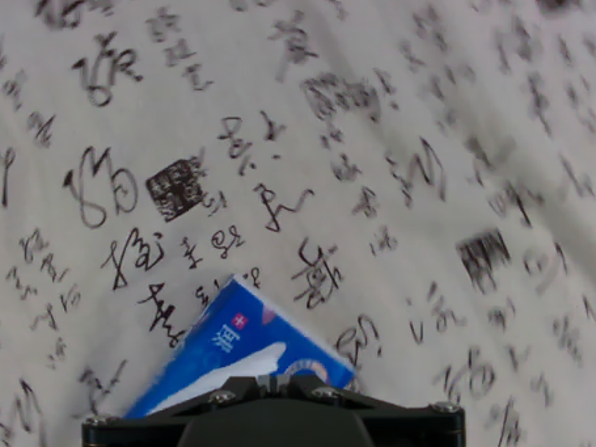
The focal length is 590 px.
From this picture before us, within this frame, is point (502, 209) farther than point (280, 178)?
Yes

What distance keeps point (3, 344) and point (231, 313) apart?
0.486ft

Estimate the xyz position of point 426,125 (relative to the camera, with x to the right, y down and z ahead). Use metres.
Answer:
(0.087, -0.066, 0.404)

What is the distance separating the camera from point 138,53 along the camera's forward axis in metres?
0.37

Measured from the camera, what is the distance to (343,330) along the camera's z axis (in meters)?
0.40

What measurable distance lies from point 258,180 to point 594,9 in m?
0.26

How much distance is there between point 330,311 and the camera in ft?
1.31

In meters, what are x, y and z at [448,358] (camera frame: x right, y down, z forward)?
(0.105, 0.094, 0.414)

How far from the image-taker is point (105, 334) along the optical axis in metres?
0.37

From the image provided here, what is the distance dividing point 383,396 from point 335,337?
53 millimetres

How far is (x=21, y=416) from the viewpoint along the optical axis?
362mm

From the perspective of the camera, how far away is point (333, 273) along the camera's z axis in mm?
398

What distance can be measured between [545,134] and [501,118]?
0.113 ft

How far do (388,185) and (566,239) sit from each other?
13.5cm

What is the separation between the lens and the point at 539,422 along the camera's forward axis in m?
0.42

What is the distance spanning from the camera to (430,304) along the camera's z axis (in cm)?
41.1

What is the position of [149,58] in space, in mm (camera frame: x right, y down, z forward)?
(-94, -104, 374)

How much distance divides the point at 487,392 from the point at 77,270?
0.29 m

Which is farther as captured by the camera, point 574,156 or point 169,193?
point 574,156

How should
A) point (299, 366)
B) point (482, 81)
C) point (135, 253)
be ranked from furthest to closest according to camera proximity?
point (482, 81) > point (135, 253) > point (299, 366)

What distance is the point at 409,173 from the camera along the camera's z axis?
0.40 metres

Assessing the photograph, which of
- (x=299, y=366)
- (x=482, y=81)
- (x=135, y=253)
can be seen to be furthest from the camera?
(x=482, y=81)

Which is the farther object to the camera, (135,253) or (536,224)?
(536,224)
